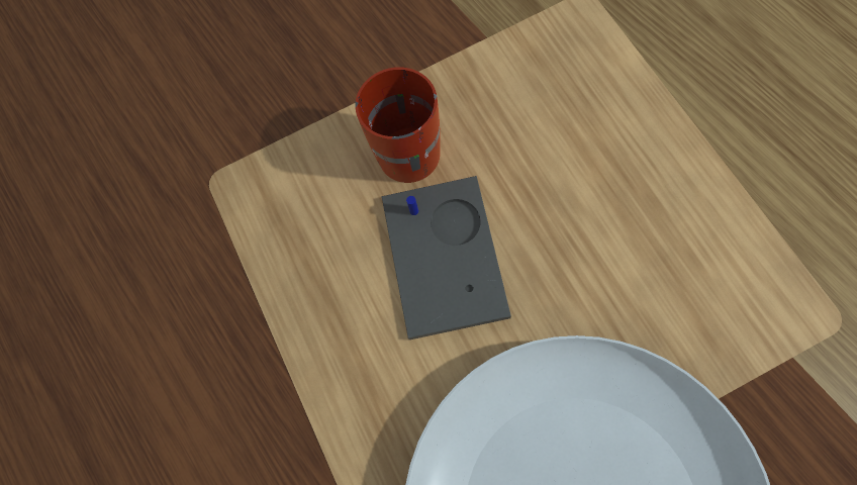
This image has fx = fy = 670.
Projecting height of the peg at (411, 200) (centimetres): 2.5
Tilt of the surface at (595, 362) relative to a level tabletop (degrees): 29
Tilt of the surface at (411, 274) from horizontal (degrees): 0
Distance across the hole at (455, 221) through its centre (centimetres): 4.3
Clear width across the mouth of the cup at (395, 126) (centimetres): 6.1
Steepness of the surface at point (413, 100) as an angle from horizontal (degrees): 87
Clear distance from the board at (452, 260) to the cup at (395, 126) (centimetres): 1.0
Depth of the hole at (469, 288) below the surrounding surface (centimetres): 0.3
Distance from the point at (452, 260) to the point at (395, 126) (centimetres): 13.9
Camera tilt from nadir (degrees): 21
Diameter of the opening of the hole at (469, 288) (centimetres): 0.7
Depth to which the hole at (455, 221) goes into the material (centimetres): 0.5
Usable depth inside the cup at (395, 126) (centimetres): 8.7
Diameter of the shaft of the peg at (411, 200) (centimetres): 0.8
